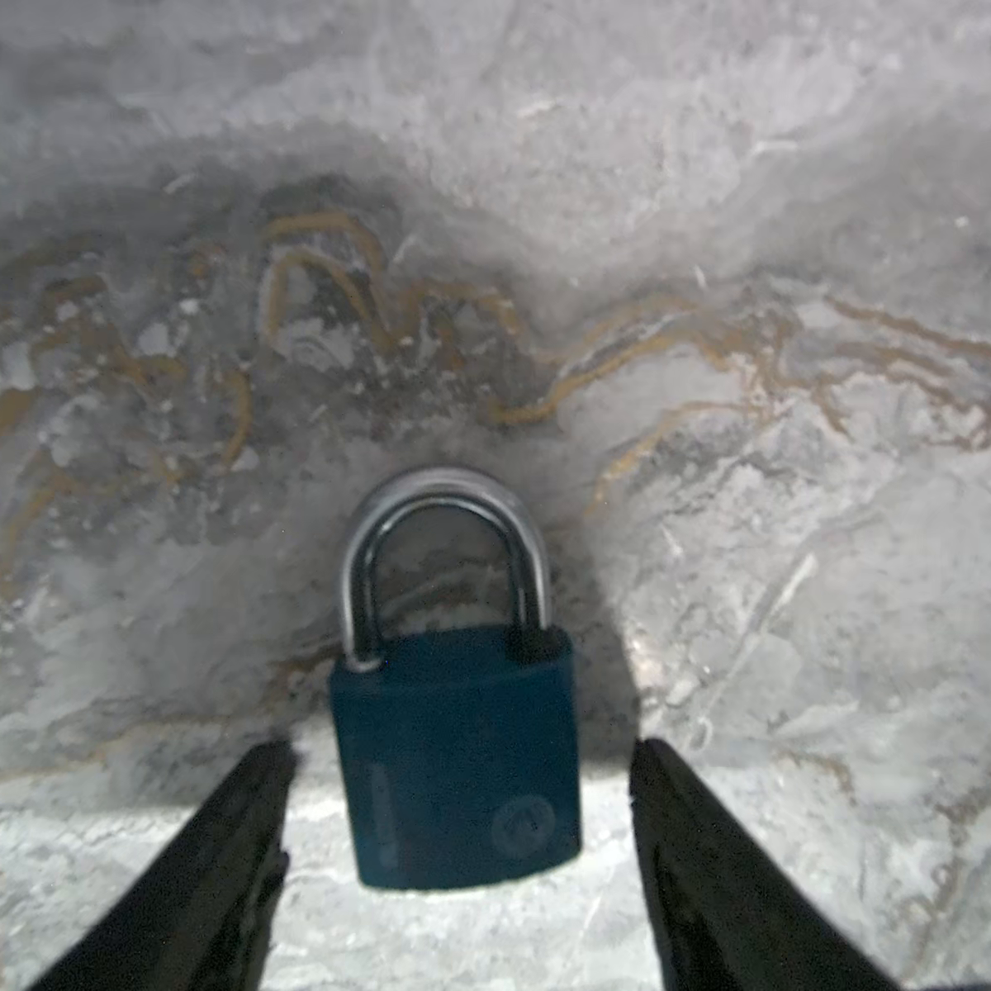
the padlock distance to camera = 3 in
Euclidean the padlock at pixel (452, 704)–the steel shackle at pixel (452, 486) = 1 in
